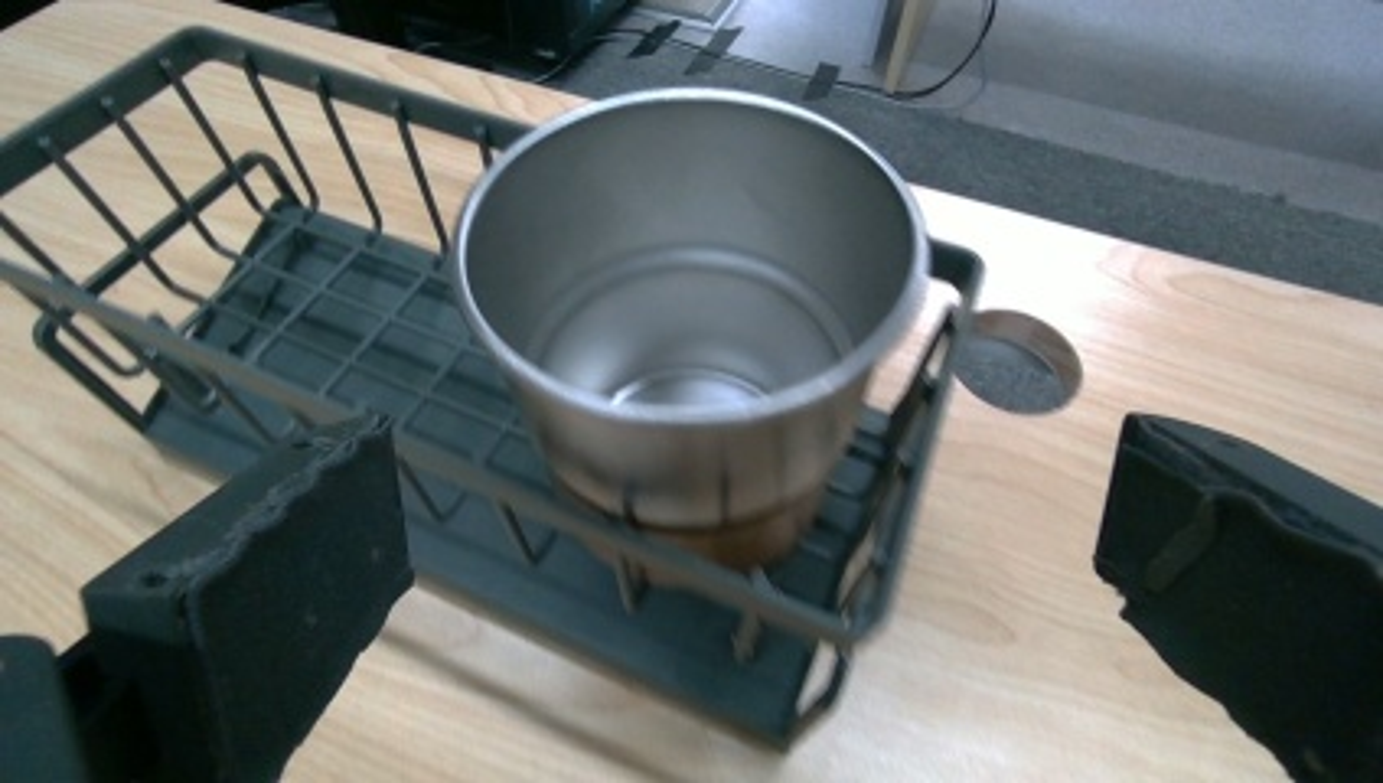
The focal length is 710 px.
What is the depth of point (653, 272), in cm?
17.3
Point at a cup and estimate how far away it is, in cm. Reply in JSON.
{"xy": [702, 327], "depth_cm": 17.9}
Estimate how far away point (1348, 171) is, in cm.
138.6
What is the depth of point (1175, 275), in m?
0.294
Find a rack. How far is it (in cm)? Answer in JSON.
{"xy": [246, 327], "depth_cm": 23.5}
